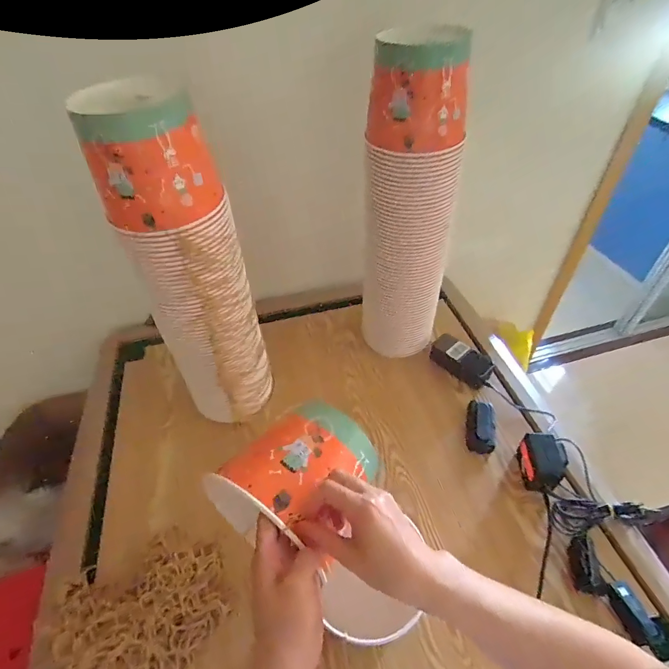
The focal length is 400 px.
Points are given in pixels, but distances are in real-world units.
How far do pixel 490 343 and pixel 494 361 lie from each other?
48 millimetres

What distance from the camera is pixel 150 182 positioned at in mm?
462

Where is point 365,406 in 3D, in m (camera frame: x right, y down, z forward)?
(0.067, 0.152, 0.849)

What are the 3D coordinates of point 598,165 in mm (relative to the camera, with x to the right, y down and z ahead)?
(801, -513, 1216)

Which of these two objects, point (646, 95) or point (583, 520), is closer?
point (583, 520)

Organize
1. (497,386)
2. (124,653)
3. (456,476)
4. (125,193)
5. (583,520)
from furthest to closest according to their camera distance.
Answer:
(497,386) > (456,476) > (583,520) > (124,653) > (125,193)

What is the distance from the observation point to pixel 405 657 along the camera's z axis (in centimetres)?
54.3

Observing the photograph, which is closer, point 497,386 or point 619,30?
point 497,386

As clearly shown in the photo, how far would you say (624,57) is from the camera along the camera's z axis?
101.8 centimetres

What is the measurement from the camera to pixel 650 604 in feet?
1.891

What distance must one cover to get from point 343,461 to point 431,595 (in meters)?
0.139

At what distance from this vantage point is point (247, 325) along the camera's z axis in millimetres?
690

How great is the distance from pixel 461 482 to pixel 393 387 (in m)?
0.234

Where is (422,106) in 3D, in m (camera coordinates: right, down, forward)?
(0.123, -0.319, 0.561)

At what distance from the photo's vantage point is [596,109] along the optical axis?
3.838 ft

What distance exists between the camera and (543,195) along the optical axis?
56.16 inches

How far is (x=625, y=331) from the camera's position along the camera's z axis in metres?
2.203

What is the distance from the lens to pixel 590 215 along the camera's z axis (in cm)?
134.3

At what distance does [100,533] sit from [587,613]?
761 millimetres

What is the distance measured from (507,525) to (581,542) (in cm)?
10.8

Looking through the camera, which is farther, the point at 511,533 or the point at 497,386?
the point at 497,386

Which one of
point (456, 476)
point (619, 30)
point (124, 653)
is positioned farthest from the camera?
point (619, 30)

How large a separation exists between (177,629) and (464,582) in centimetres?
44.8
